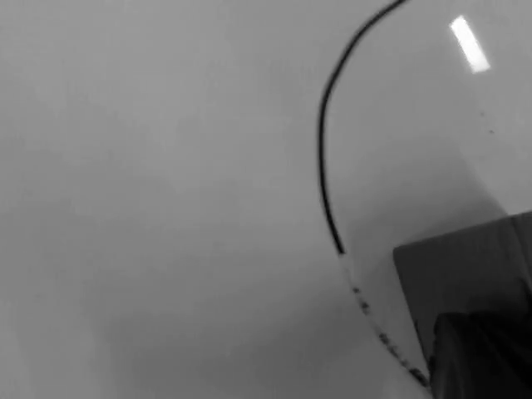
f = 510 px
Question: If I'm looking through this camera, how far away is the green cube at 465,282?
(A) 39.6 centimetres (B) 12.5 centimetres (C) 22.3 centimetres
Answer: (B)

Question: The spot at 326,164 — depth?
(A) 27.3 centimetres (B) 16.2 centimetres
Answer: (B)

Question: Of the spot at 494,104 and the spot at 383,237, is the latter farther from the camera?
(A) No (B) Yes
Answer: (A)

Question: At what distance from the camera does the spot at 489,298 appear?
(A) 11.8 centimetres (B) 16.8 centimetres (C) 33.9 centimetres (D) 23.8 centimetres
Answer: (A)

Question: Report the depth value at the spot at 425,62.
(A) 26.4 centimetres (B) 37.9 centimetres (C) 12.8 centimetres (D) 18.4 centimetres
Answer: (D)

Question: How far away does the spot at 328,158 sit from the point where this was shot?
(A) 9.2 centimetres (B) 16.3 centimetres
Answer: (B)

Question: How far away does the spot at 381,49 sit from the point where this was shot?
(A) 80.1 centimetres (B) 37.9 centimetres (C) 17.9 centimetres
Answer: (C)

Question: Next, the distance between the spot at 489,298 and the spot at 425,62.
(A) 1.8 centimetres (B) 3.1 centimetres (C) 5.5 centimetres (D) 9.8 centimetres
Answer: (D)

